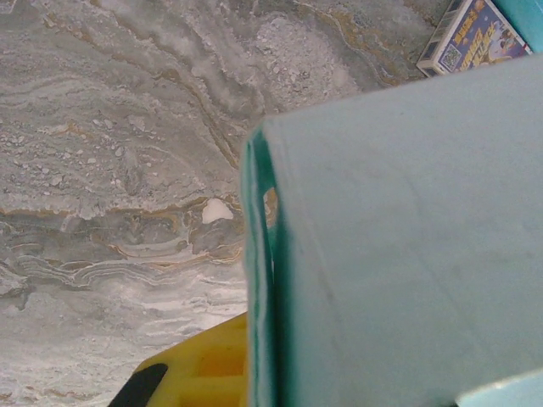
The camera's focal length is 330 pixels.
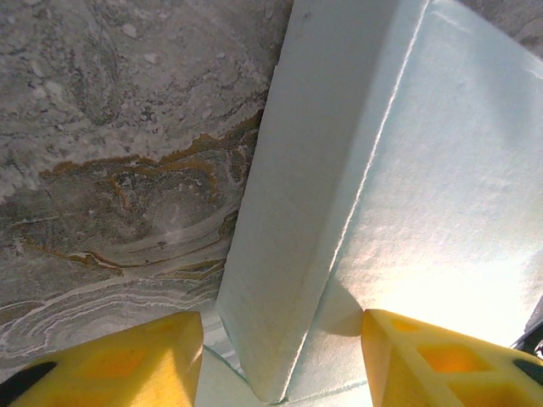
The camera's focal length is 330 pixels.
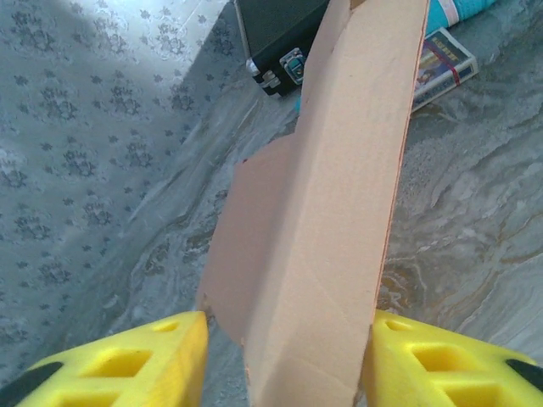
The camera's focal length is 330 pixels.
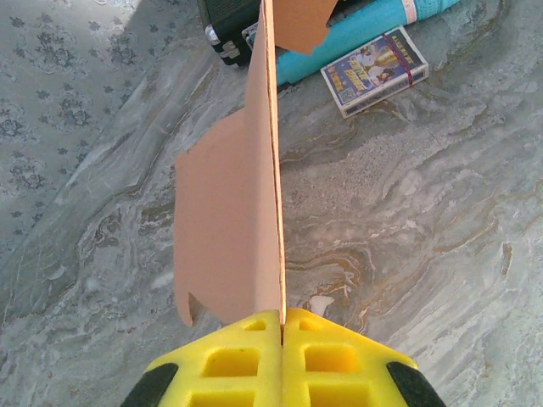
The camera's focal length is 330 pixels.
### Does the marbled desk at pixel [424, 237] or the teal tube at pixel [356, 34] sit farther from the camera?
the teal tube

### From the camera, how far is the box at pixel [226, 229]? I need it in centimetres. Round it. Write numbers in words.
thirty-three centimetres

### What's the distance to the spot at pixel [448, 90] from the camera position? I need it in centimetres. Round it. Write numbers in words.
thirty-one centimetres

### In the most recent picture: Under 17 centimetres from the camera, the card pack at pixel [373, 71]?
no

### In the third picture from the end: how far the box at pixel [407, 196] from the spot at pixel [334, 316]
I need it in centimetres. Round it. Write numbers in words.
four centimetres

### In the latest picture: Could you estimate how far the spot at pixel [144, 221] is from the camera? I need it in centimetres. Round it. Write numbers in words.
forty centimetres

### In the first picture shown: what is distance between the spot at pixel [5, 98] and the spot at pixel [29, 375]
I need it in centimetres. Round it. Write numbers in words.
eighteen centimetres

